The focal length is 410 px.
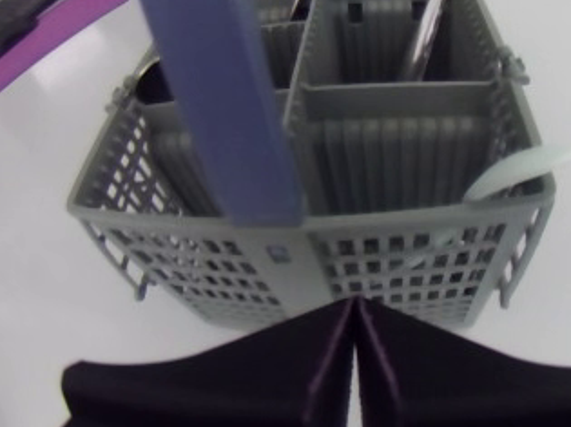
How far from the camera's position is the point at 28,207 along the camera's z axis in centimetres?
32.1

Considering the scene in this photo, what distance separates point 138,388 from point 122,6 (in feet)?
2.09

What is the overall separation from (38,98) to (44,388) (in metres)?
0.36

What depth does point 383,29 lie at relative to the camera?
0.23 metres

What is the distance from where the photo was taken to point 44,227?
0.30 meters

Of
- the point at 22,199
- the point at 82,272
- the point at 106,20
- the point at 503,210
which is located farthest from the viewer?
the point at 106,20

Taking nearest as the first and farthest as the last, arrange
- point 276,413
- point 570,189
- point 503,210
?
point 276,413, point 503,210, point 570,189

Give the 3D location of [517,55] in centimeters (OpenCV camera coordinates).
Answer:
(19.2, -13.6, 29.0)

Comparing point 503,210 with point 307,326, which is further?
point 503,210

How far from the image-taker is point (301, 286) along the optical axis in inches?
6.00

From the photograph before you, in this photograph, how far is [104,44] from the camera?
466 mm

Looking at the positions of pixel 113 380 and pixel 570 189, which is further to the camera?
pixel 570 189

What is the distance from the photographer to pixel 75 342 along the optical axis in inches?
9.24

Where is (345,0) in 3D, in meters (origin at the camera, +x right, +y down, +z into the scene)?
(0.032, -0.127, 0.220)

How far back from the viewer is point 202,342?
216 mm

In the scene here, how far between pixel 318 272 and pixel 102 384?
0.10m

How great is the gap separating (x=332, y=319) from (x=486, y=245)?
76 millimetres

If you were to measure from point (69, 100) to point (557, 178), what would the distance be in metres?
0.47

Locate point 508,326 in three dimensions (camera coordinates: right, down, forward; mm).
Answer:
(109, 59, 179)

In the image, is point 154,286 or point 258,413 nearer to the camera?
point 258,413

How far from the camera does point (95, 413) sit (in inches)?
1.78

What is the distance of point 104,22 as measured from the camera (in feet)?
1.69

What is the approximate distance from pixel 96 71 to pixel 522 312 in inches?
18.60
